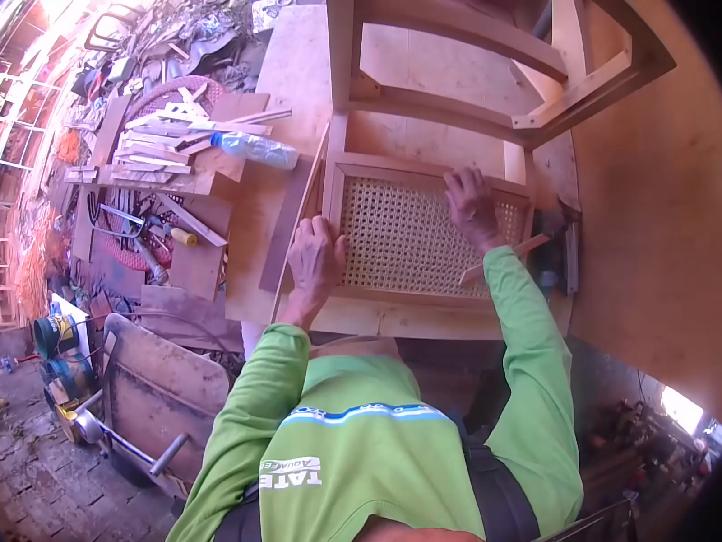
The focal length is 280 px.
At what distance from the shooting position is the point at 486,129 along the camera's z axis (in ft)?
1.691

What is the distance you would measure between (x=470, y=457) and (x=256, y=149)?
631 millimetres

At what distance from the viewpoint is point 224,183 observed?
1.782 feet

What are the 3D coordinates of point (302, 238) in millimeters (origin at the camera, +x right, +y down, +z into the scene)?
(-104, -58, 485)

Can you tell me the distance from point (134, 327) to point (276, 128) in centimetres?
131.5

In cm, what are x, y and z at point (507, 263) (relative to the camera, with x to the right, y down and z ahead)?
(25.1, -1.3, 42.8)

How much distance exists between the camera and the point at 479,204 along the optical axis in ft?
1.517

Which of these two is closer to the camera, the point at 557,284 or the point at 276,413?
the point at 276,413

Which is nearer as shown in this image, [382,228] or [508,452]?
[508,452]

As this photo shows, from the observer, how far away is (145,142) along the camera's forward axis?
0.521 m

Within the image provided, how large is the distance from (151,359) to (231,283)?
1.031 meters

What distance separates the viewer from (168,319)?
1124mm

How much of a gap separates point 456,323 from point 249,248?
51.4 cm

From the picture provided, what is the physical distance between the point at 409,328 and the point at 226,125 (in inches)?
25.07

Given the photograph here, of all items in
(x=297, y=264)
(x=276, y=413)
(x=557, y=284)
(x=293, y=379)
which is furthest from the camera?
(x=557, y=284)

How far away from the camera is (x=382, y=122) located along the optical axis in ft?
2.012

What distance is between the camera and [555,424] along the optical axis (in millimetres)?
223

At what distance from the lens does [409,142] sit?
1.993 feet

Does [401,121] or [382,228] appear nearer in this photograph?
[382,228]

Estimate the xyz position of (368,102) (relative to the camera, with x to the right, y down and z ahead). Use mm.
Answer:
(22, -328, 470)

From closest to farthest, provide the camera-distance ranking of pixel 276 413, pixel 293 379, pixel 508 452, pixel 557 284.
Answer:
pixel 508 452, pixel 276 413, pixel 293 379, pixel 557 284

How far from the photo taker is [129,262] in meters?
0.587

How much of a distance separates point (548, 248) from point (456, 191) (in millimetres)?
353
